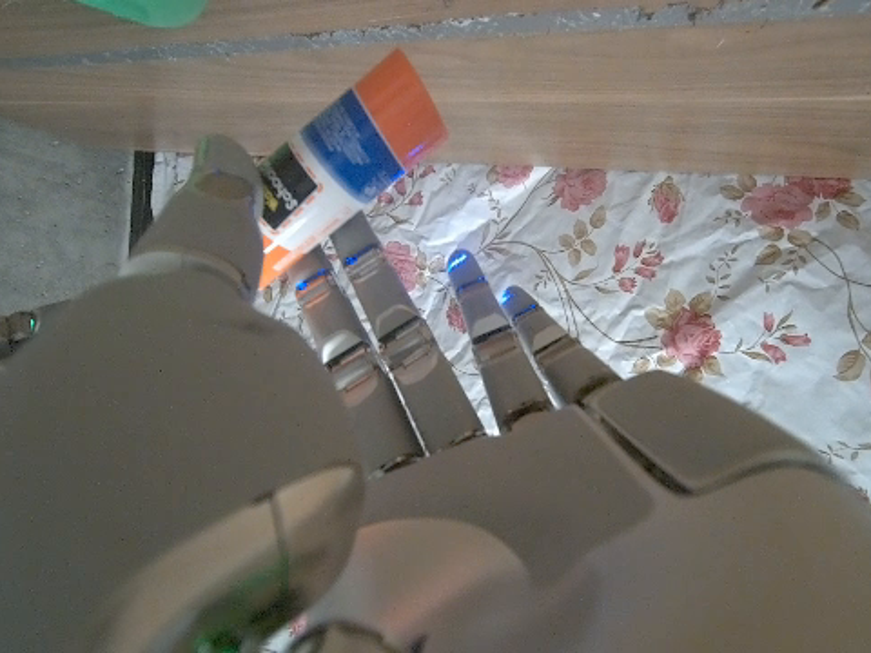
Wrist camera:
Question: Depth of the orange cap at (392, 91) from the viewer? Round it.
Answer: 11 centimeters

